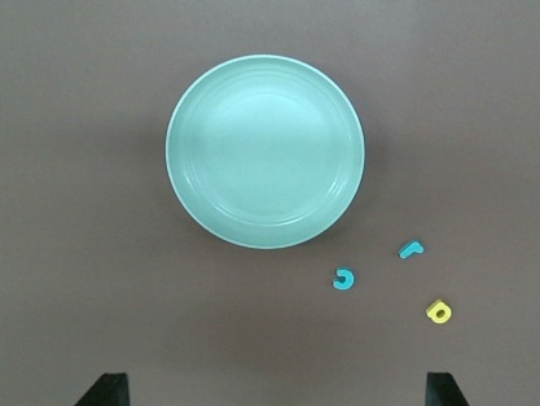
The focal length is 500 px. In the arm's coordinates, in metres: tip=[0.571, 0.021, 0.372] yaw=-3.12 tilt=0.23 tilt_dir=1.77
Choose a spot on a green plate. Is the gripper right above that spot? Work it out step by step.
Green plate: pixel (264, 139)
Going straight down, the gripper lands at: (284, 142)
Offset right in the picture ≈ -0.020 m
Offset up in the picture ≈ 0.003 m
Picture right, in the arm's axes = (cos(yaw), sin(yaw)) = (cos(-3.12), sin(-3.12)) = (-1.000, -0.022)
Picture up, in the arm's axes = (-sin(yaw), cos(yaw)) = (0.022, -1.000)
Move = offset right · picture right + offset up · picture up = -0.020 · (-1.000, -0.022) + 0.003 · (0.022, -1.000) = (0.020, -0.003) m
Target = tip + move = (0.571, 0.021) + (0.020, -0.003) = (0.591, 0.018) m
Length of the move = √(0.020² + (-0.003)²) = 0.02022 m
Lined up (within 0.02 m)? 0.02022 ≥ 0.02, so no
